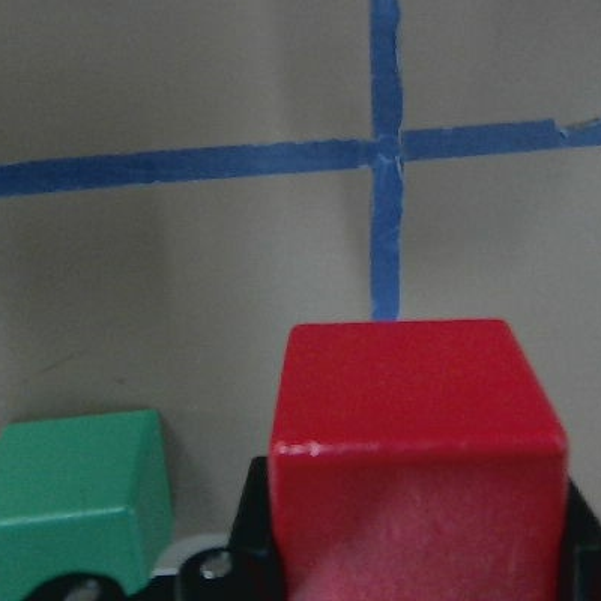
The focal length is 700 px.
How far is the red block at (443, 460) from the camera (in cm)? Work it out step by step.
Actual span ≈ 4.9 cm
Edge pixels: (269, 460), (565, 460)
Span in the image = 565 − 269 = 296 px
Depth = focal length × actual span / span in the image = 700 × 4.9 / 296 = 11.6 cm
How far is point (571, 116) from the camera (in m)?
0.22
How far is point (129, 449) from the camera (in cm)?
21.2
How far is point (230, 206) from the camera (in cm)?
21.5
